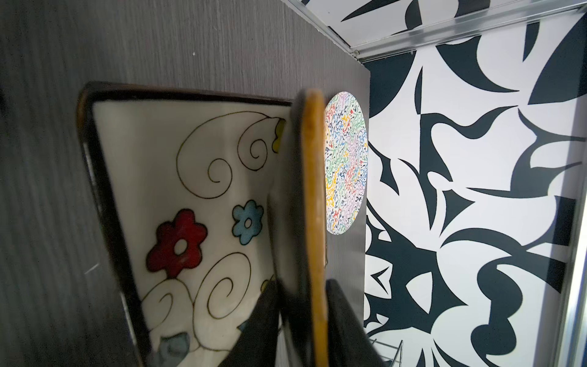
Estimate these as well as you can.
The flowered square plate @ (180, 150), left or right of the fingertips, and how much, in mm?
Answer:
71 millimetres left
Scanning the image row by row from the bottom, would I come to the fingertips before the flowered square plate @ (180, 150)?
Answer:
yes
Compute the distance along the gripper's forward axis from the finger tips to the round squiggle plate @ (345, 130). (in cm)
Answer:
33.7 centimetres
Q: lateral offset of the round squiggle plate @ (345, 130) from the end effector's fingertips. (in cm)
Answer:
9.3 centimetres right
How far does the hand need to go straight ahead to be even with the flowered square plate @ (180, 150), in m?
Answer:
0.056 metres
